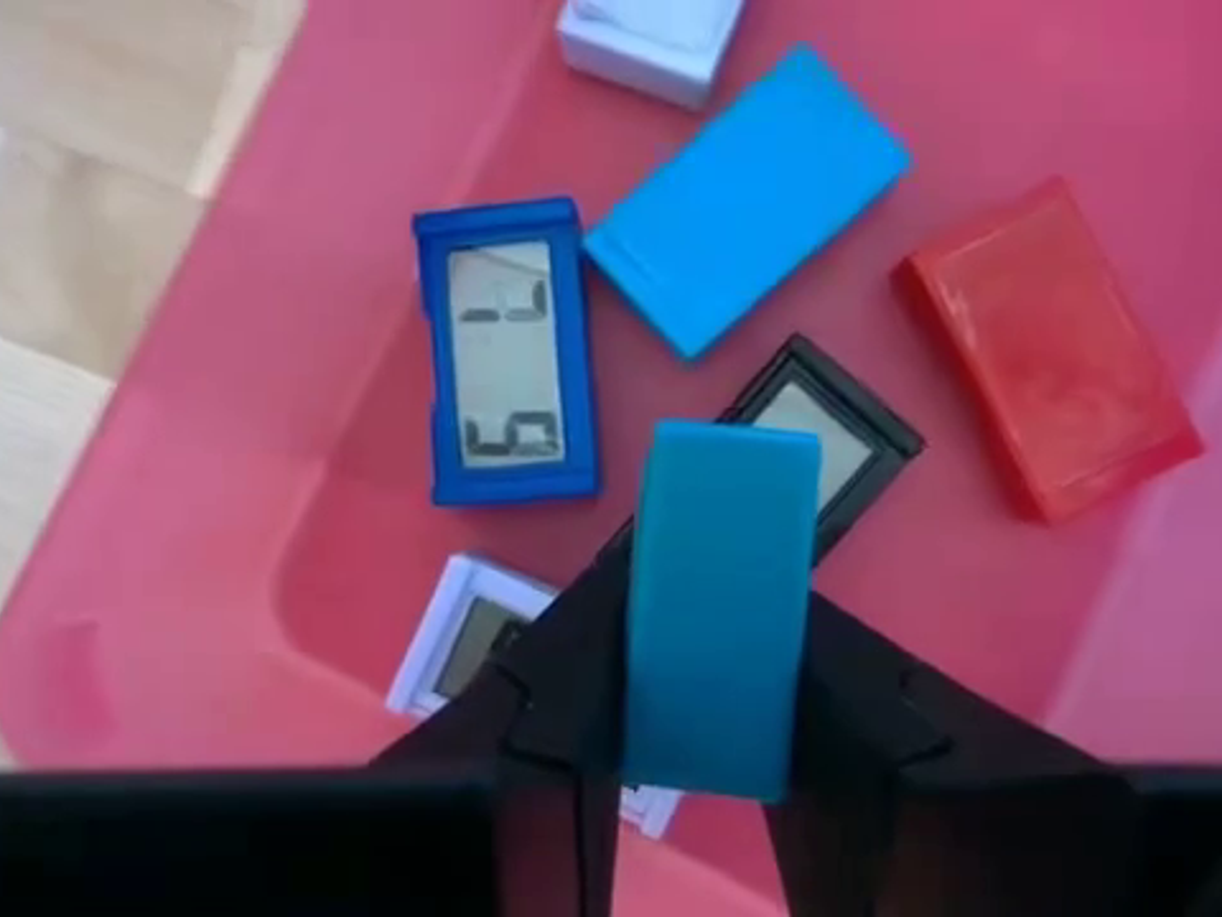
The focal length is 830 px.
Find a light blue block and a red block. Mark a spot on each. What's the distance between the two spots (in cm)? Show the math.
Light blue block: at (747, 194), depth ≈ 16.8 cm
Red block: at (1047, 345), depth ≈ 16.3 cm
Offset in the image plane ≈ 6.7 cm
Depth offset = 16.8 − 16.3 = 0.5 cm
Distance = √(offset in the image plane² + depth offset²) = √(6.7² + 0.5²) = 6.7 cm
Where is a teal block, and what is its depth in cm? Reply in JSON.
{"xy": [716, 599], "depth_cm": 7.7}
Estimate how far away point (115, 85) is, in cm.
19.7
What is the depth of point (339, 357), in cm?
19.0
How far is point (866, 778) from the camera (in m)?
0.063
